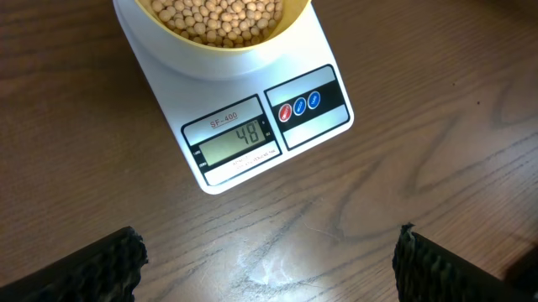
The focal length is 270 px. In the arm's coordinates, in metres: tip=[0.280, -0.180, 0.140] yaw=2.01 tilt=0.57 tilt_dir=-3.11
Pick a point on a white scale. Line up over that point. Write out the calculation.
White scale: pixel (249, 120)
Where the gripper would land: (227, 199)
Gap right in the image ≈ 0.014 m
Gap up in the image ≈ 0.067 m
Image right, in the arm's axes = (cos(yaw), sin(yaw)) = (cos(2.01), sin(2.01)) = (-0.425, 0.905)
Image up, in the arm's axes = (-sin(yaw), cos(yaw)) = (-0.905, -0.425)
Move = gap right × image right + gap up × image up = 0.014 × (-0.425, 0.905) + 0.067 × (-0.905, -0.425) = (-0.067, -0.016) m
Target = tip + move = (0.280, -0.180) + (-0.067, -0.016) = (0.213, -0.196) m
Distance to move = √((-0.067)² + (-0.016)²) = 0.069 m
Lined up before the move (within 0.02 m)? 0.069 ≥ 0.02, so no
